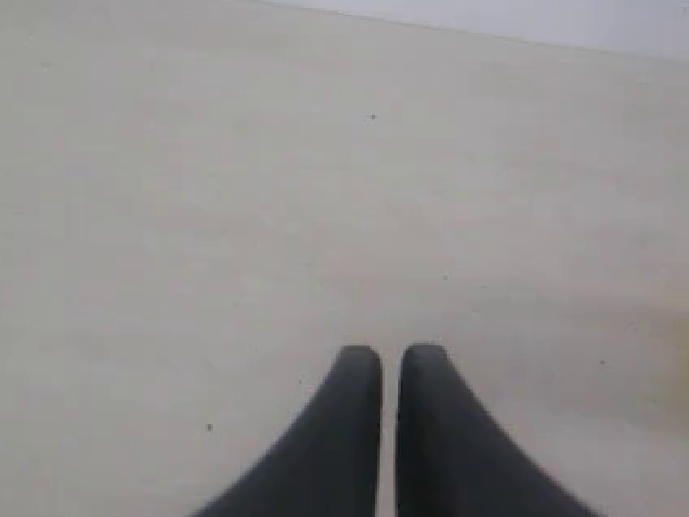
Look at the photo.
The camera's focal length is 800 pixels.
Prompt: What's the depth to point column 249, row 286? Round it.
Response: about 39 centimetres

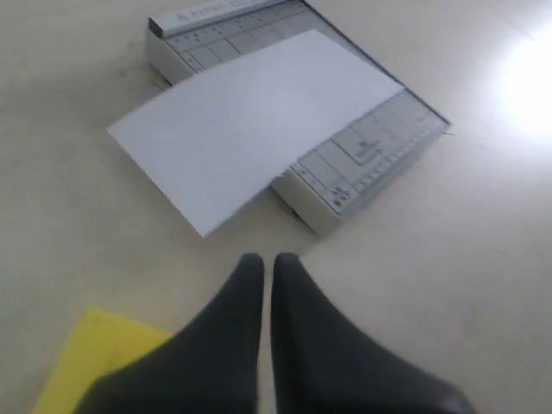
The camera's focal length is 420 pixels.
Prompt: What's the depth to the paper at pixel column 251, row 121? Round it.
Response: about 33 centimetres

